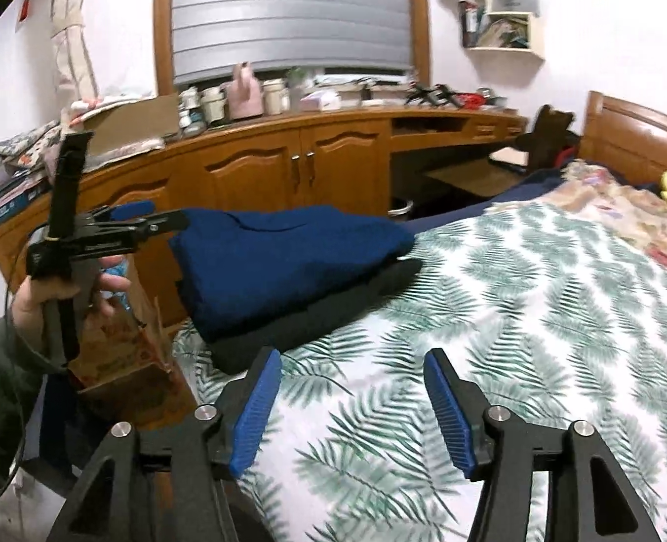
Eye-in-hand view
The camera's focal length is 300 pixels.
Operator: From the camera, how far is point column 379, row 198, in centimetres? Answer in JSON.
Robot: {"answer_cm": 121.4}
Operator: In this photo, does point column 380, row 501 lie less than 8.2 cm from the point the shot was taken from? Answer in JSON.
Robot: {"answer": false}
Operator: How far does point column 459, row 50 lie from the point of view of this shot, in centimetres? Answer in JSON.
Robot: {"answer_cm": 146.7}
